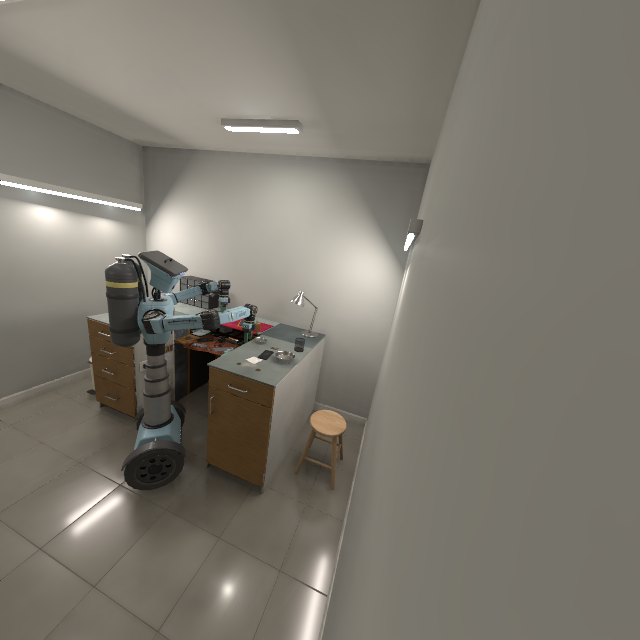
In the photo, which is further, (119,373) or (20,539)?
(119,373)

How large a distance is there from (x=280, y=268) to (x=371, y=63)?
1.71m

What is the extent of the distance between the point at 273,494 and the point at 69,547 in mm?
1110

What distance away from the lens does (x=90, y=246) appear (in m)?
2.47

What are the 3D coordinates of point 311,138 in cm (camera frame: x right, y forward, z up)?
(-6.3, 183.7, 135.1)

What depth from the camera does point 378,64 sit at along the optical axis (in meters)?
1.03

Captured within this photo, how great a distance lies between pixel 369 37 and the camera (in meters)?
0.91

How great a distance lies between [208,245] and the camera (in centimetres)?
273.4

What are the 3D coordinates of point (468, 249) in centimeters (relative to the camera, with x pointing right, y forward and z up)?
(11.7, 19.5, 5.6)

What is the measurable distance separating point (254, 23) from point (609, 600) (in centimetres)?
149.2

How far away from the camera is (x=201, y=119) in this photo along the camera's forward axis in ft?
5.96

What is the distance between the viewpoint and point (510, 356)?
9.5cm

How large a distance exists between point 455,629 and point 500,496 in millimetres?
55

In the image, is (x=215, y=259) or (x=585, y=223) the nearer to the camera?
(x=585, y=223)

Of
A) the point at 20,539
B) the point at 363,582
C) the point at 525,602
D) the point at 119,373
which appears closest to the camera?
the point at 525,602

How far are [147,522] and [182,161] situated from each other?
10.261 ft

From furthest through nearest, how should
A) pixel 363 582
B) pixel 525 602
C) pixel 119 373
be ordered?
pixel 119 373, pixel 363 582, pixel 525 602

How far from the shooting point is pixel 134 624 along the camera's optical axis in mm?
1112

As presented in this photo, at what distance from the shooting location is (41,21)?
1093mm

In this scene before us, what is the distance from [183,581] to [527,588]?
75.44 inches

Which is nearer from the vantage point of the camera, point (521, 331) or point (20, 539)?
point (521, 331)

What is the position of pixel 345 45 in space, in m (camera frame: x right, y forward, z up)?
(0.099, 0.961, 1.069)

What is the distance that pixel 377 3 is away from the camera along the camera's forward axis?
0.78 meters
